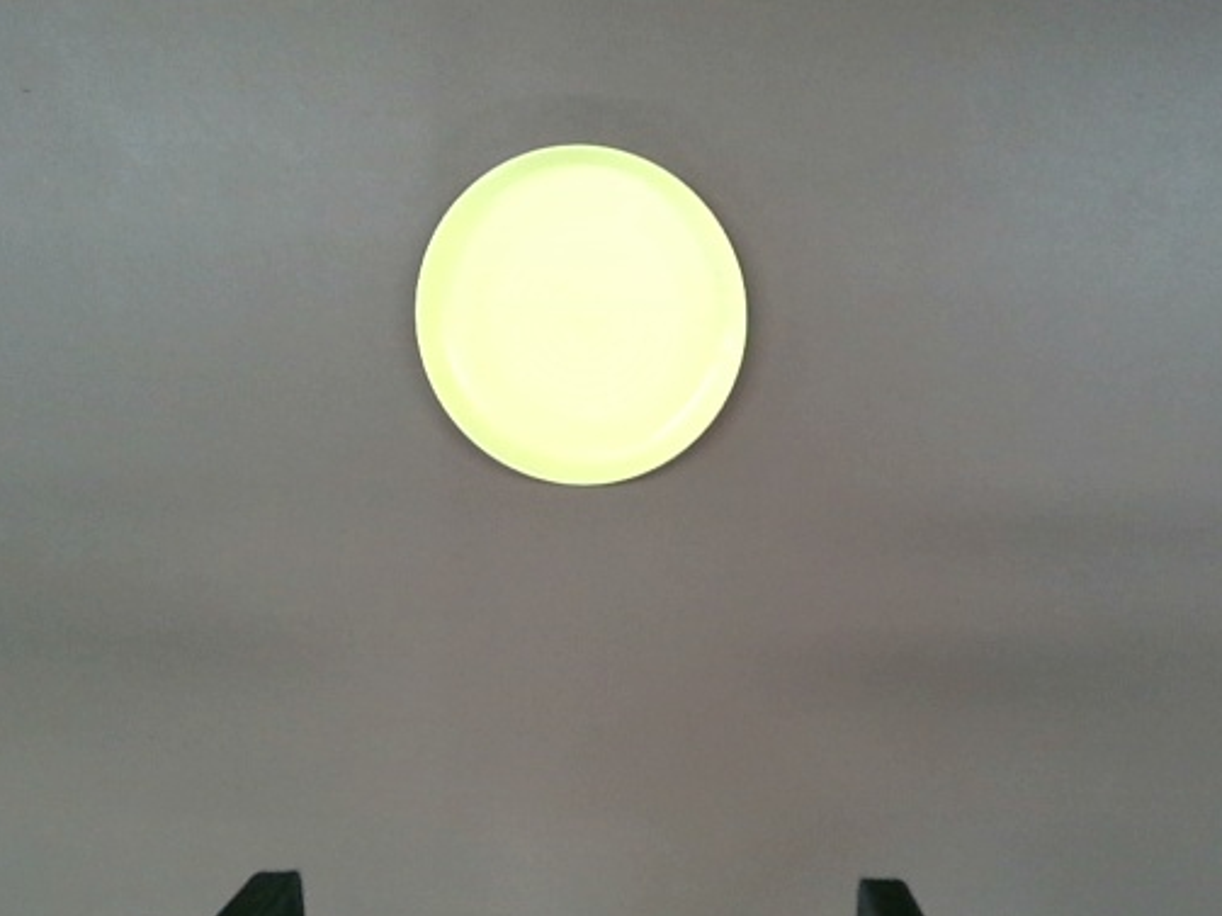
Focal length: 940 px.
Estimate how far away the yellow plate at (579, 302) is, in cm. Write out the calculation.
Physical size ≈ 18.6 cm
Edges: (580, 146), (580, 482)
Size in pixels = 482 − 146 = 336 px
Depth = focal length × physical size ÷ size in pixels = 940 × 18.6 ÷ 336 = 52.0 cm
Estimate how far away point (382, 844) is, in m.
0.637
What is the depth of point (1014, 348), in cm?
55.0
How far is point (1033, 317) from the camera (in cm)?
54.5
